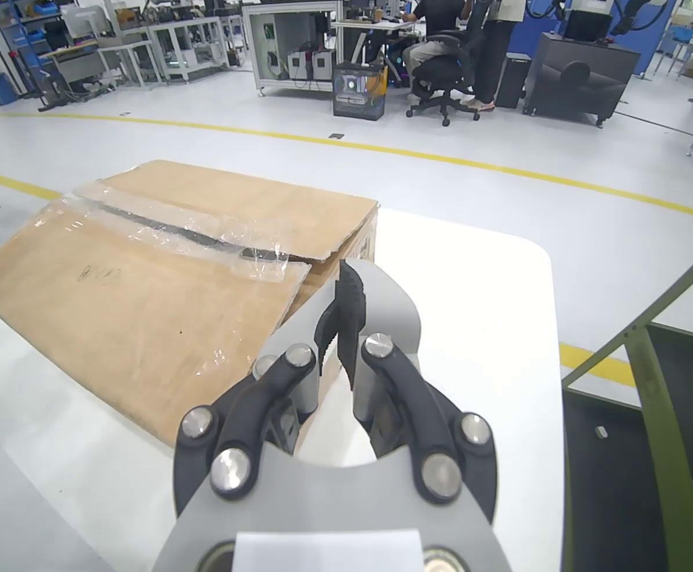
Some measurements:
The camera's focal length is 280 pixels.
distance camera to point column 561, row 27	2.54 meters
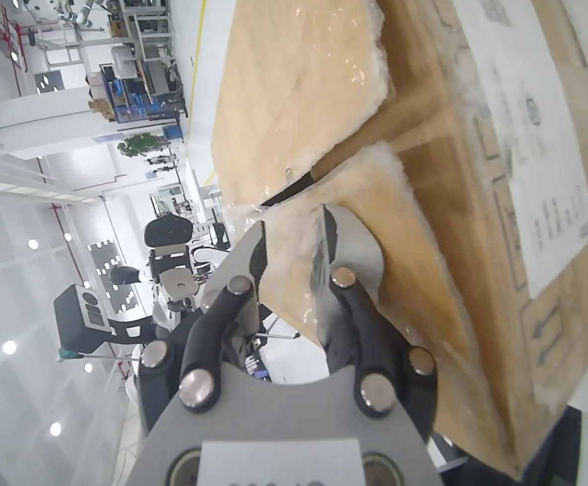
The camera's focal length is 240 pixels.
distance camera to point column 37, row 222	5.48 meters
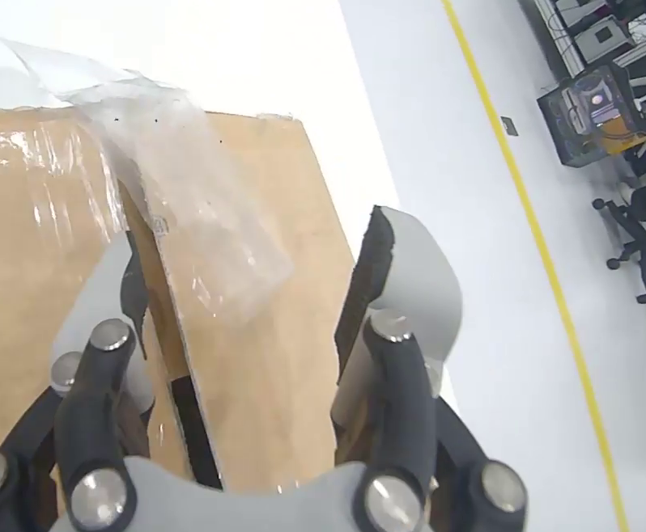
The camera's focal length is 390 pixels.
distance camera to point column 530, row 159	2.25 meters
